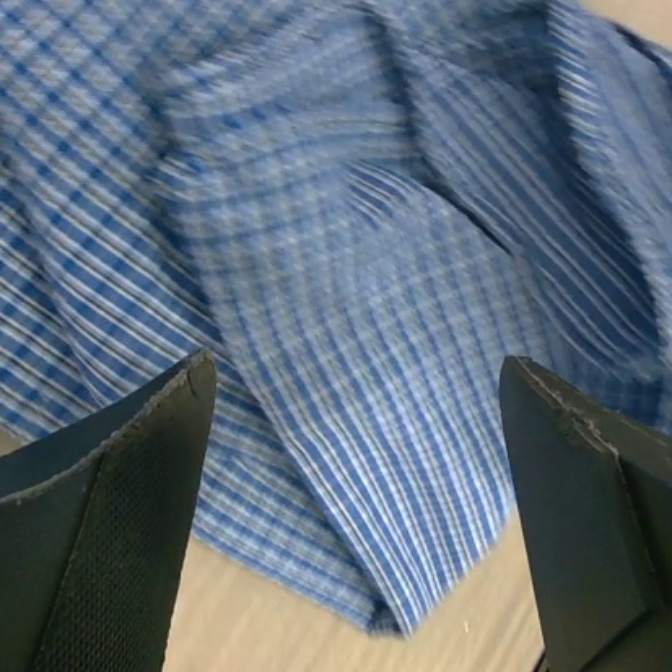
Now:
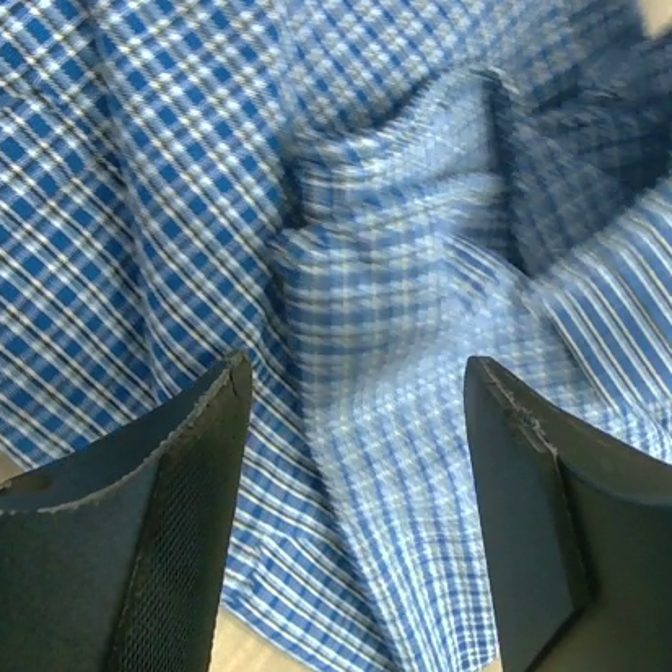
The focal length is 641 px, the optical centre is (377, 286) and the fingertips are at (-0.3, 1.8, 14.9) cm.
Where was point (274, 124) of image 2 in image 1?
[129, 65]
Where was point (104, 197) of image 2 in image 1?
out of view
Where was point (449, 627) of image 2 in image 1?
[421, 546]
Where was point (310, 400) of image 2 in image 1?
[224, 325]
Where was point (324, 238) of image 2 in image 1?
[193, 164]
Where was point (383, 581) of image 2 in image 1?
[340, 501]
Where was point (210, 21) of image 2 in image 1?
out of view
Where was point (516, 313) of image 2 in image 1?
[432, 229]
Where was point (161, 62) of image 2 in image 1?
[10, 21]
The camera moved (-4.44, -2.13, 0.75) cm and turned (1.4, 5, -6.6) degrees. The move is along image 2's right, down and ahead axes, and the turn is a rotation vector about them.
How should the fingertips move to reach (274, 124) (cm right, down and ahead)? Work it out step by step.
Same point in image 1: (129, 65)
Lens distortion: small
With the camera's turn undone = (129, 65) rotated by (-1.4, -5, 6.6) degrees = (92, 44)
Shift in x = 92 − 274 = -182 px
Pixels from centre = 92 − 377 = -285 px
Depth = (focal length × move right − pixels from centre × move ahead) / shift = (641 × (-4.44) − (-285) × 0.75) / (-182) = (-2846.04 − (-213.75)) / (-182) = -2632.29 / (-182) = 14.5 cm
Right of the camera = (x − centre x) × depth / focal length = (274 − 377) × 14.5 / 641 = -2.3 cm
Down from the camera = (y − centre y) × depth / focal length = (124 − 286) × 14.5 / 641 = -3.7 cm
From the fingertips = (right, down, depth) − fingertips = (-2.3, -3.7, 14.5) − (-0.3, 1.8, 14.9) = (-2.0, -5.5, -0.4) cm
Between the fingers? no
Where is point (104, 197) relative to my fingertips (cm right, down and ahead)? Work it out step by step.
Same point in image 1: out of view, so can't triangulate
Depth by eye ≈ 14.1 cm
Right of the camera = (x − centre x) × depth / focal length = (104 − 377) × 14.1 / 641 = -6.0 cm
Down from the camera = (y − centre y) × depth / focal length = (197 − 286) × 14.1 / 641 = -2.0 cm
From the fingertips = (right, down, depth) − fingertips = (-6.0, -2.0, 14.1) − (-0.3, 1.8, 14.9) = (-5.7, -3.8, -0.8) cm
Between the fingers? no
